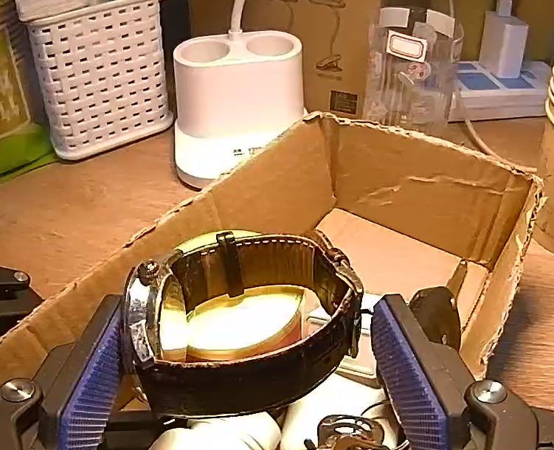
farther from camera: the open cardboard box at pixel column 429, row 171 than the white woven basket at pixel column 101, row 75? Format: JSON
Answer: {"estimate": false}
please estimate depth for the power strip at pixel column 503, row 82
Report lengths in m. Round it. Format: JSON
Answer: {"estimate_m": 0.36}
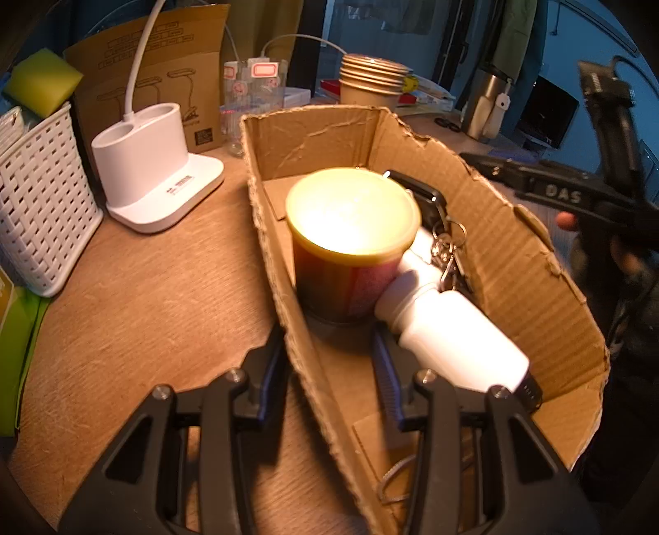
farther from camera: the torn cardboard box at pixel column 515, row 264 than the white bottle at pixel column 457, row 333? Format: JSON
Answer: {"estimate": true}
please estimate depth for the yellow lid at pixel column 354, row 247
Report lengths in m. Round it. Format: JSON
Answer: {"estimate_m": 0.09}
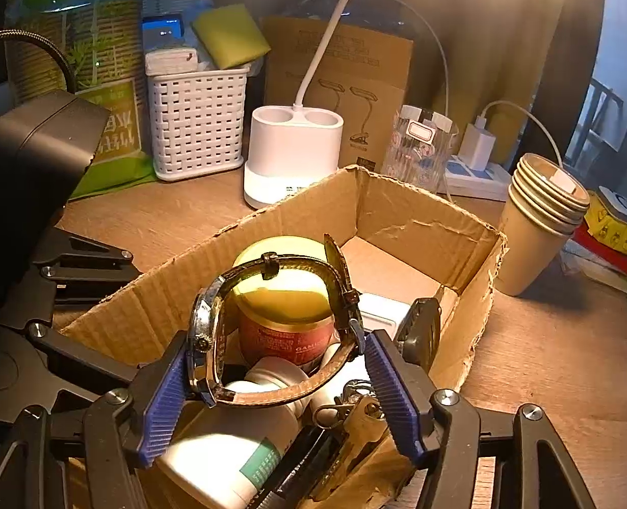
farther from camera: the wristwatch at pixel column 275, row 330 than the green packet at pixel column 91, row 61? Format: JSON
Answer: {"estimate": false}
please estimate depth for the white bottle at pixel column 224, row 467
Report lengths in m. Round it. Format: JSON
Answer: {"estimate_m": 0.09}
